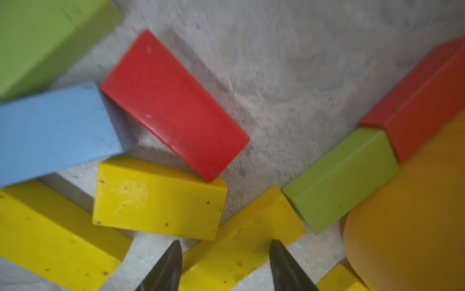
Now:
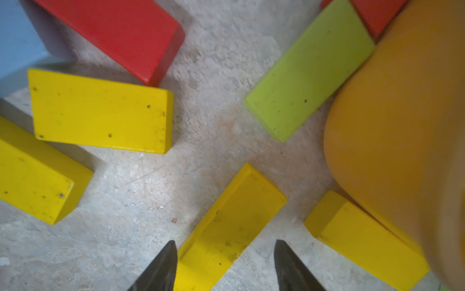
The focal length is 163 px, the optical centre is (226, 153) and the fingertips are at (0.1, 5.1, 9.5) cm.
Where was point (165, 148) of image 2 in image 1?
[215, 236]
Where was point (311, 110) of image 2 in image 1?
[343, 213]
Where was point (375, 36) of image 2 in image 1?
[401, 162]
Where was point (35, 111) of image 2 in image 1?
[98, 200]
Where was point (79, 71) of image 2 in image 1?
[138, 153]
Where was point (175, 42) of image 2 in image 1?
[239, 146]
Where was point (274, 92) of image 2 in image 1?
[317, 198]
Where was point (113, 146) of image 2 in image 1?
[168, 233]
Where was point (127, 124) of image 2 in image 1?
[185, 216]
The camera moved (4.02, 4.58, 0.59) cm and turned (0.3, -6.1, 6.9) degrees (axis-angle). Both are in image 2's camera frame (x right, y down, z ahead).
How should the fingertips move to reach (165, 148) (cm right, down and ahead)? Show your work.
Match in image 1: (215, 236)
Lens distortion: small, but non-square pixels can throw off triangulation
Depth ≈ 8.5 cm
Right of the camera = (x - centre x) · depth / focal length = (165 - 226) · 8.5 / 163 = -3.2 cm
Down from the camera = (y - centre y) · depth / focal length = (148 - 153) · 8.5 / 163 = -0.3 cm
From the fingertips = (right, down, depth) - fingertips = (-3.2, -0.3, 8.5) - (0.1, 5.1, 9.5) = (-3.3, -5.4, -1.0) cm
Between the fingers? no
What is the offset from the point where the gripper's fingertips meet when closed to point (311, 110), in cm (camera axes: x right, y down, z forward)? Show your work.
Match in image 1: (343, 213)
Lens distortion: small, but non-square pixels can throw off triangulation
Depth ≈ 8.4 cm
Right of the camera = (x - centre x) · depth / focal length = (311 - 226) · 8.4 / 163 = 4.4 cm
Down from the camera = (y - centre y) · depth / focal length = (110 - 153) · 8.4 / 163 = -2.2 cm
From the fingertips = (right, down, depth) - fingertips = (4.4, -2.2, 8.4) - (0.1, 5.1, 9.5) = (4.3, -7.3, -1.1) cm
Between the fingers? no
